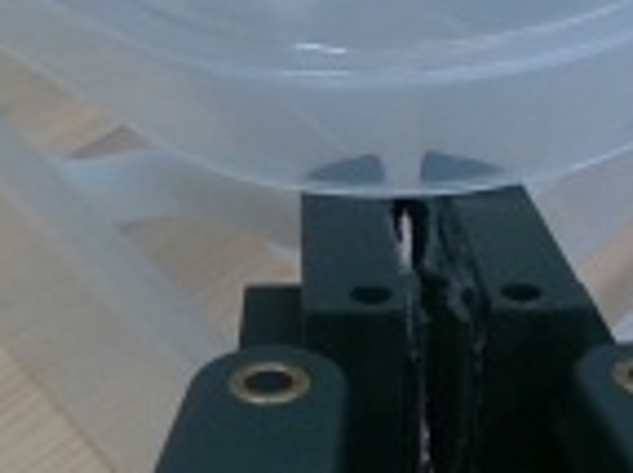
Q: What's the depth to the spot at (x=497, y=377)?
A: 3.4 inches
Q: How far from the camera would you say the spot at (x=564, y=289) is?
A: 3.4 inches
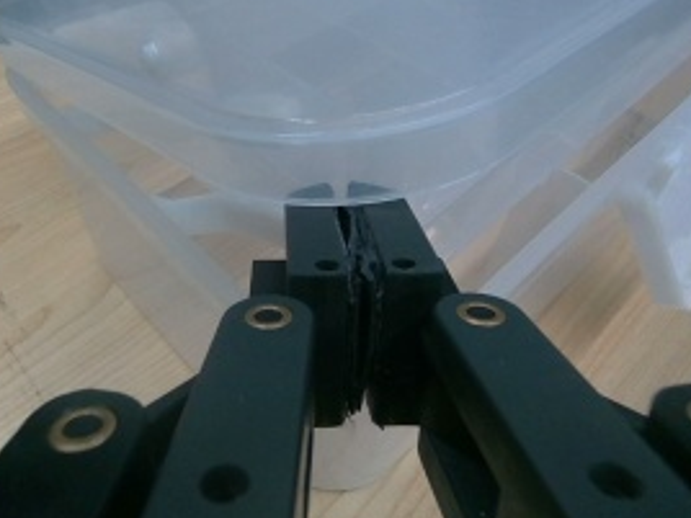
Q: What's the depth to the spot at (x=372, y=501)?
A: 7.9 inches
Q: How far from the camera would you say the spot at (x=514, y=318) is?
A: 3.2 inches
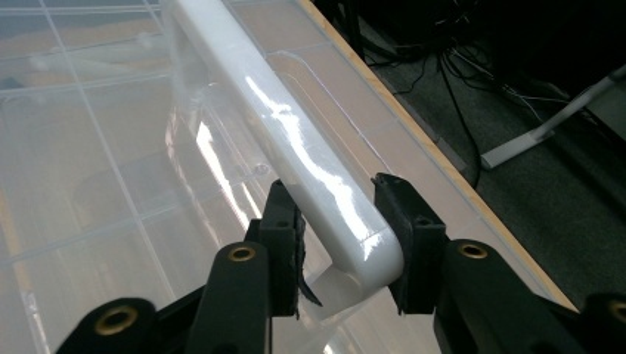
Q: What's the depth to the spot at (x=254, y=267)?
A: 2.6 inches
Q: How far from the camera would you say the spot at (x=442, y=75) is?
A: 60.6 inches
